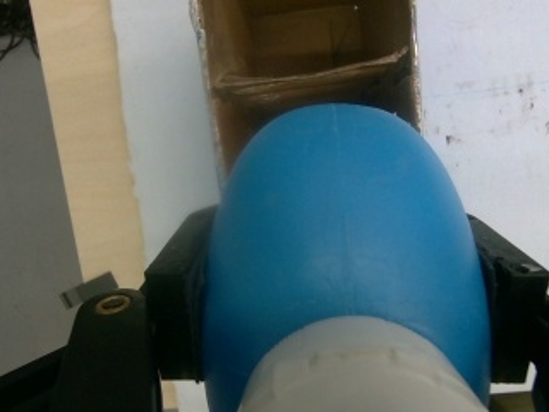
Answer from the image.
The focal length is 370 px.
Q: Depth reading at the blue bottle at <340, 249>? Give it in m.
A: 0.069 meters.
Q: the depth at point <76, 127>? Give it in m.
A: 0.394 meters.
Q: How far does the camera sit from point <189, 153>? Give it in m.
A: 0.370 meters.
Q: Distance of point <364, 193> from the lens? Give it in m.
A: 0.075 meters.
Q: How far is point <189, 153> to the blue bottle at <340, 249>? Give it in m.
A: 0.321 meters.
